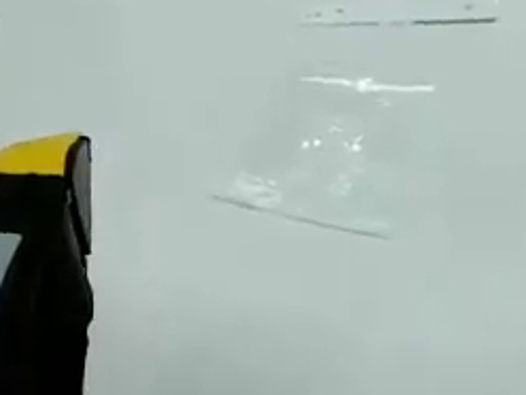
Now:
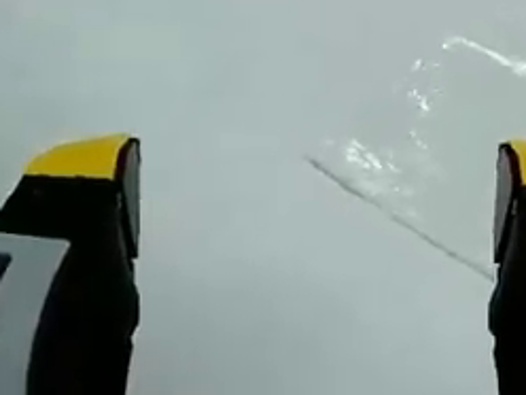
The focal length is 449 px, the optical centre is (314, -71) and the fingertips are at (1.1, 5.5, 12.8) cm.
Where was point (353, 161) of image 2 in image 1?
[246, 187]
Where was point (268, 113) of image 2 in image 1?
[174, 174]
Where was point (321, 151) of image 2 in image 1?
[220, 188]
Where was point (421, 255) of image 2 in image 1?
[326, 241]
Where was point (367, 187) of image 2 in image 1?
[262, 202]
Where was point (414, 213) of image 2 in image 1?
[303, 209]
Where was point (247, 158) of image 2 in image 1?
[168, 208]
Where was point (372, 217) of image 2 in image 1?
[272, 221]
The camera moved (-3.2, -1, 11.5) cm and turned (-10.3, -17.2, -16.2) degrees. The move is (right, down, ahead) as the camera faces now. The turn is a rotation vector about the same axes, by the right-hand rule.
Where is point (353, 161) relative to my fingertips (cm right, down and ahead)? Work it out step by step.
Match in image 1: (246, 187)
Lens distortion: too large to triangulate
Depth ≈ 29.5 cm
Right of the camera ≈ 2.9 cm
Down from the camera ≈ 16.9 cm
Offset = (right, down, depth) − fingertips = (2.9, 16.9, 29.5) − (1.1, 5.5, 12.8) = (1.8, 11.4, 16.7) cm
Between the fingers? no
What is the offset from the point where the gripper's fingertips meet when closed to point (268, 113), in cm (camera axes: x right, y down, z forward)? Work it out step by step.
Match in image 1: (174, 174)
Lens distortion: too large to triangulate
Depth ≈ 33.9 cm
Right of the camera ≈ -3.7 cm
Down from the camera ≈ 14.9 cm
Offset = (right, down, depth) − fingertips = (-3.7, 14.9, 33.9) − (1.1, 5.5, 12.8) = (-4.8, 9.4, 21.1) cm
Between the fingers? no
